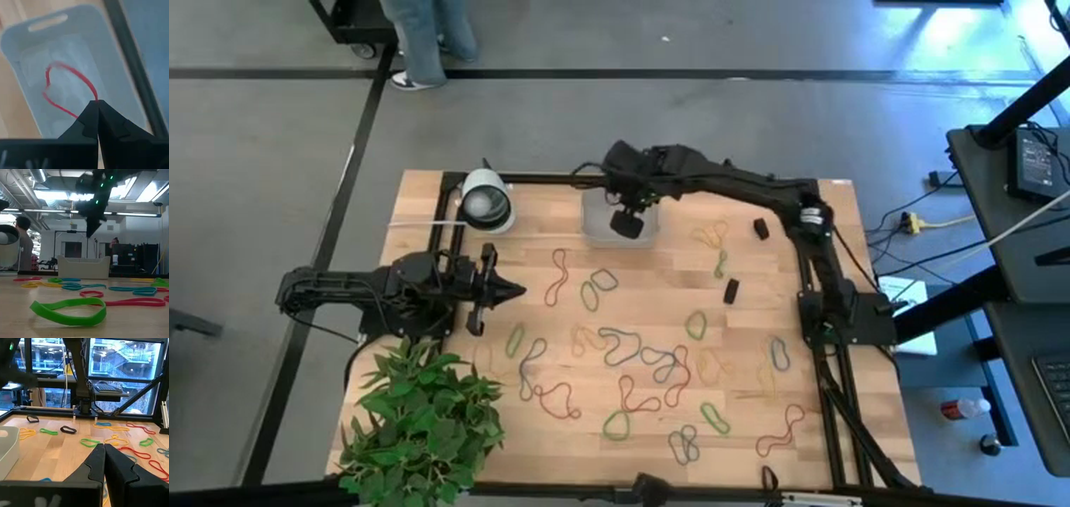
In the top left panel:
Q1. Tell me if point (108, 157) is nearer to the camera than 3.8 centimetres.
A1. no

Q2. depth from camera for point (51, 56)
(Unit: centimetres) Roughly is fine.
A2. around 26 centimetres

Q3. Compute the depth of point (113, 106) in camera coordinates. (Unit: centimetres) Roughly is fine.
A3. around 28 centimetres

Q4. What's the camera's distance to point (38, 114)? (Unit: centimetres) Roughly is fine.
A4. around 25 centimetres

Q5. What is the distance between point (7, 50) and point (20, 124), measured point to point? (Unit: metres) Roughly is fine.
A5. around 0.12 metres

